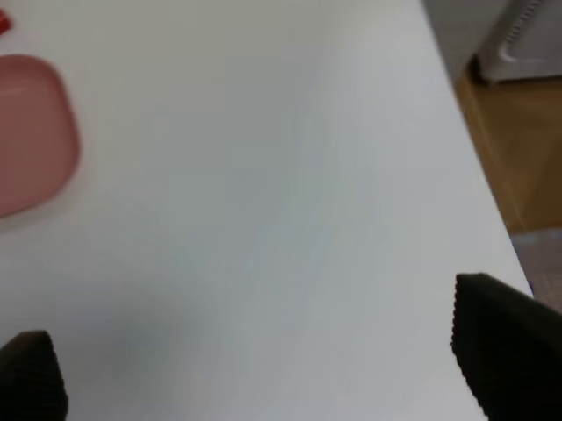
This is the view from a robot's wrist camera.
Input: Give me the depth of the point at 222,79. Answer in mm. Roughly is fine.
Output: Depth: 423mm.
Input: Any idea how far the point at 176,144 is from the point at 39,72 in mm? Roughly is fine.
Output: Around 124mm, point to point.
Input: depth from camera for the point at 176,144
Answer in mm. Roughly is fine.
Output: Depth: 394mm.
